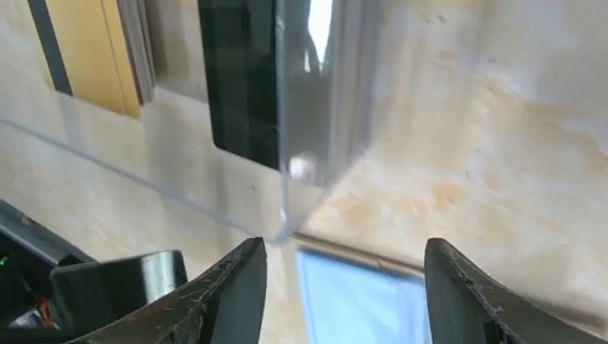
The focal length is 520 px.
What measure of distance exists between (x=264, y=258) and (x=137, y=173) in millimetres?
205

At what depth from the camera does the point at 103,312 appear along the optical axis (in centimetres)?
25.3

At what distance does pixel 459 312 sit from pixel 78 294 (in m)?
0.20

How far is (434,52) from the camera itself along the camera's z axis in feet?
0.59

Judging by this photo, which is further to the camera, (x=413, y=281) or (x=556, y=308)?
(x=413, y=281)

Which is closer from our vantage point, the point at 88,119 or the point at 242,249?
the point at 242,249

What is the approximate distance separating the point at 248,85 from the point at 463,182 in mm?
92

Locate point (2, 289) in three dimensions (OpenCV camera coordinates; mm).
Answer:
(-261, 103, 477)

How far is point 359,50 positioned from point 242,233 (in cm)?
14.2

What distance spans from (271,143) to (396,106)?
54 mm

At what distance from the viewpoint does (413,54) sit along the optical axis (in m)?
0.18

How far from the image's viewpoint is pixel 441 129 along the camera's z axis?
19.4 centimetres

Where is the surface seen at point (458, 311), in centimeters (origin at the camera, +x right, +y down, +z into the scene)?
(3.1, 2.8, 10.2)

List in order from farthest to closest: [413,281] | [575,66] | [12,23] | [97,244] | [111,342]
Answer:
[97,244]
[12,23]
[413,281]
[575,66]
[111,342]

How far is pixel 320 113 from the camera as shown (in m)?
0.19

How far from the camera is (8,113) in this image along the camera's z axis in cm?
37.7

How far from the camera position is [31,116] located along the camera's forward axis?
362 millimetres

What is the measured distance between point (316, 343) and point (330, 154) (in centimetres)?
15.1

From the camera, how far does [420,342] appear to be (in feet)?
0.85

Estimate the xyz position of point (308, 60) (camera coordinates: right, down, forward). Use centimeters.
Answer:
(0.2, -3.6, 16.9)

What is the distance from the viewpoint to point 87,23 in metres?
0.23

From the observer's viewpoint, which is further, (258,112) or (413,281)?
(413,281)

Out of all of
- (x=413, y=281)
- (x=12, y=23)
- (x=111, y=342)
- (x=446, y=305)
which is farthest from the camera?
(x=12, y=23)
